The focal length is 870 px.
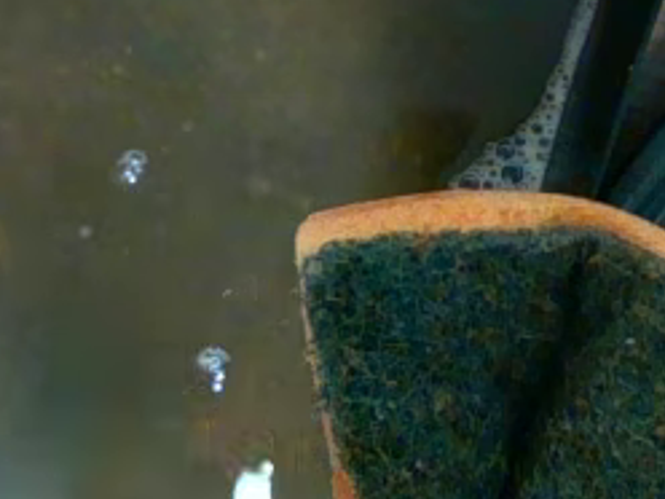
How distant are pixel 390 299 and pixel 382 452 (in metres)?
0.01

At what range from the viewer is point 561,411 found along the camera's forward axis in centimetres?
8.1

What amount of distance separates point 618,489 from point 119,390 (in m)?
0.15

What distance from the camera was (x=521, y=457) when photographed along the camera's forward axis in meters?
0.08

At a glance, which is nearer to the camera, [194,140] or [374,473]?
[374,473]

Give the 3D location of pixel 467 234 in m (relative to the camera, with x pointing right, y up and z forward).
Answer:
(0.013, 0.001, 0.082)

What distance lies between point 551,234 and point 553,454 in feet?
0.07

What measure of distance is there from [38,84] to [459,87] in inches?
3.63

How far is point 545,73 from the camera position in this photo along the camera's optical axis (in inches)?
7.51

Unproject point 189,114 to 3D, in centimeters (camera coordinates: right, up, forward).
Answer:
(-3.0, 3.0, 20.2)

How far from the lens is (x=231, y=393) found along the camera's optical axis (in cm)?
20.7

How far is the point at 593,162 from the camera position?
0.19 m

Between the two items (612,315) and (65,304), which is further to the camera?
(65,304)

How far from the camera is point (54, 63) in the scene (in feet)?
0.67

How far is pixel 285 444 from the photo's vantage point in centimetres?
20.6

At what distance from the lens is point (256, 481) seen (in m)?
0.21

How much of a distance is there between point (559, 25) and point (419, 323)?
12.8 cm

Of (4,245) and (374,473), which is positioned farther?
(4,245)

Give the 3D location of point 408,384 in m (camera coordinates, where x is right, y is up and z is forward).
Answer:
(0.007, -0.013, 0.082)

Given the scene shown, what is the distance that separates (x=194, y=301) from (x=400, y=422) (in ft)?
0.42

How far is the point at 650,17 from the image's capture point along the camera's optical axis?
0.18 m
